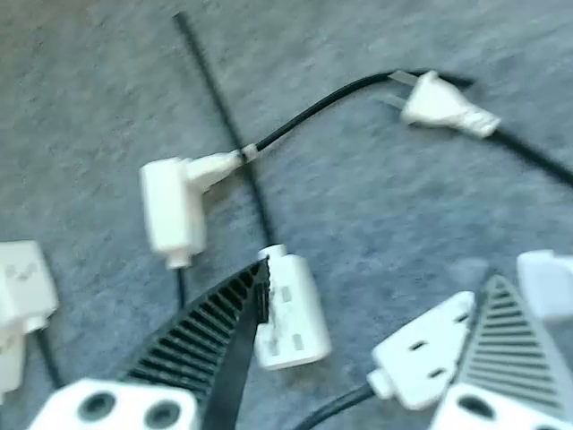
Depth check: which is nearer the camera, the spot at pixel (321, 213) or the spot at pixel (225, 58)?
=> That would be the spot at pixel (321, 213).
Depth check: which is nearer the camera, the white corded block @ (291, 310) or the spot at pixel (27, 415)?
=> That would be the white corded block @ (291, 310).
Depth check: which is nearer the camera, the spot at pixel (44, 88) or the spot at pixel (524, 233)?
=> That would be the spot at pixel (524, 233).
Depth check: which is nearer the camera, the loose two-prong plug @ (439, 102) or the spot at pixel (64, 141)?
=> That would be the loose two-prong plug @ (439, 102).
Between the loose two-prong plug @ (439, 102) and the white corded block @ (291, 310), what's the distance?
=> I'd say 13.4 cm.
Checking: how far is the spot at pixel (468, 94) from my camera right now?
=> The camera is 22.1 cm from the spot at pixel (468, 94).
